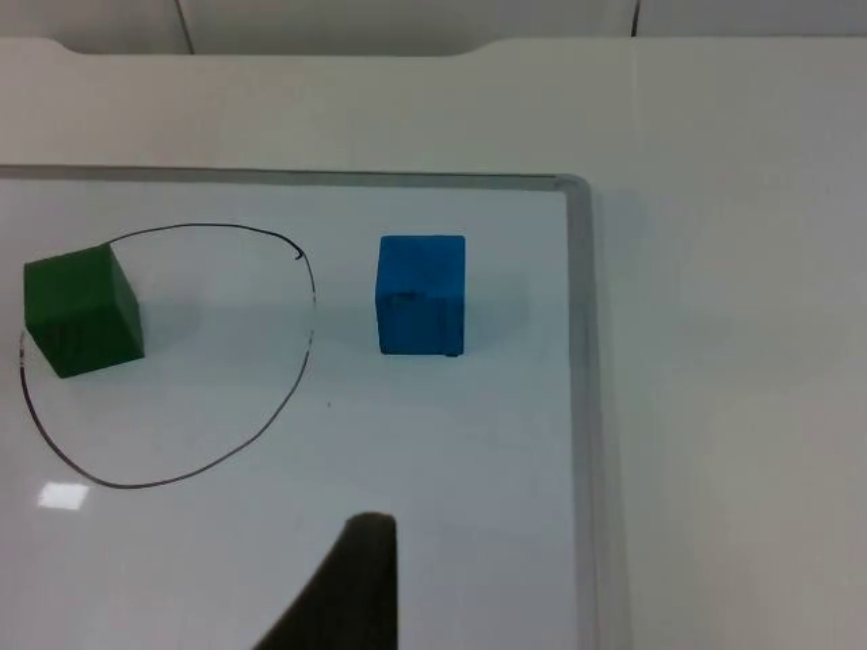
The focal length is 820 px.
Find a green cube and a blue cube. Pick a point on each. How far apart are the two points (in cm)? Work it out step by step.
Green cube: at (83, 321), depth ~ 45.4 cm
Blue cube: at (423, 270), depth ~ 45.9 cm
Difference in the image plane ~ 18.8 cm
Depth difference = 45.9 - 45.4 = 0.5 cm
Distance = sqrt(difference in the image plane**2 + depth difference**2) = sqrt(18.8**2 + 0.5**2) = 18.8 cm
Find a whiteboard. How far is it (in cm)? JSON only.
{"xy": [453, 446], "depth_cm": 44.2}
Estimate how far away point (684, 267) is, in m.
0.528
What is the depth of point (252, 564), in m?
0.403
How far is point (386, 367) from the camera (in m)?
0.481
